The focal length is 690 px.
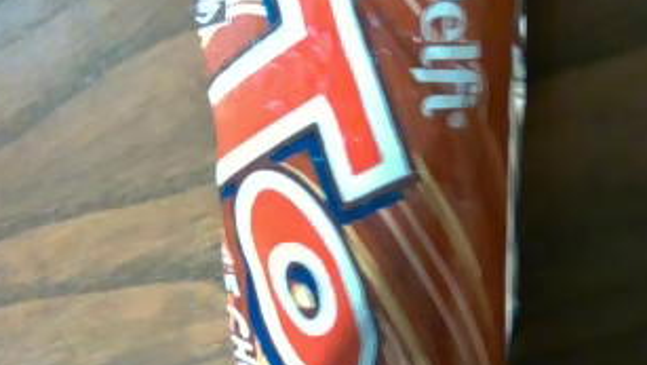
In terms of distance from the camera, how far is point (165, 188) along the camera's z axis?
0.401 ft

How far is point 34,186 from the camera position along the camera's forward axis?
14.1 centimetres

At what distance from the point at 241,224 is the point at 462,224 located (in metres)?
0.027

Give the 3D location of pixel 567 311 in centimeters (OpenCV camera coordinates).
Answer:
(3.2, 1.7, 8.6)

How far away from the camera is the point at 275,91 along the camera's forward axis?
79 mm

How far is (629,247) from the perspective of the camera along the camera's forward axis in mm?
81

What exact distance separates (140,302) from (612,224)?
0.085m

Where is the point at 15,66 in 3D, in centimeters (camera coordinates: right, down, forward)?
(-5.9, -2.2, 14.1)

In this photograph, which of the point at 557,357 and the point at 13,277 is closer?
the point at 557,357

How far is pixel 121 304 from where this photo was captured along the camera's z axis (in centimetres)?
13.0

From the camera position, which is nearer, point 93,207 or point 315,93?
point 315,93

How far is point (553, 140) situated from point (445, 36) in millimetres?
23

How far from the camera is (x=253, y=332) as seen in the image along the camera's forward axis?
8.3 cm

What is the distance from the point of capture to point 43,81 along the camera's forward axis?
13.7 centimetres

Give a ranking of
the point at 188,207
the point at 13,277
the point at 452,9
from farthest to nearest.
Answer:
the point at 13,277
the point at 188,207
the point at 452,9

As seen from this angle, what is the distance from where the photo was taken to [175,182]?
0.395 ft

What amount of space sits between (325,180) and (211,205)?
4.5cm

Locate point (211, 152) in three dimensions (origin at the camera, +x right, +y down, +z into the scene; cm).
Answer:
(-1.8, -0.5, 11.6)

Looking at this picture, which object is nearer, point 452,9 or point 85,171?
point 452,9

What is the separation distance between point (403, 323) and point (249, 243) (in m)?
0.021

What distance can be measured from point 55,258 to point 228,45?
77mm

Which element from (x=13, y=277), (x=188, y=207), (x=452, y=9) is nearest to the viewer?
(x=452, y=9)

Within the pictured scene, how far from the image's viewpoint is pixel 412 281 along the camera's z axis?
7.3 centimetres
